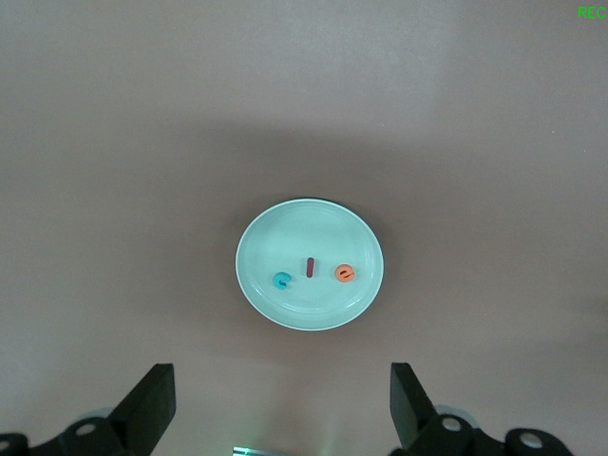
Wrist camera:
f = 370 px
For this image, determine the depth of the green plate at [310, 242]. 20 inches
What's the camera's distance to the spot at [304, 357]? 23 inches
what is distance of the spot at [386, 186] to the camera 18 inches
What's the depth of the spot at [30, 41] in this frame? 17 inches
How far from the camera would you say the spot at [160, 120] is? 18 inches
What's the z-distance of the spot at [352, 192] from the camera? 19 inches
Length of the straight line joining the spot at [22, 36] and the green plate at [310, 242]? 17 inches
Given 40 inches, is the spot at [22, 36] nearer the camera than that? yes
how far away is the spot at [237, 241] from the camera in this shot 20 inches
